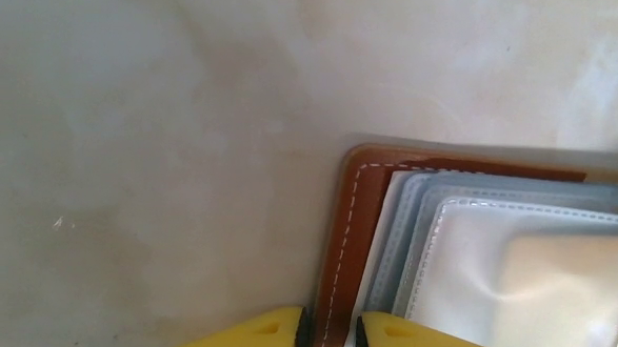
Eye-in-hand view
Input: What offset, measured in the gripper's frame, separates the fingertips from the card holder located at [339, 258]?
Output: 0.1 cm to the right / 1.9 cm up / 0.1 cm forward.
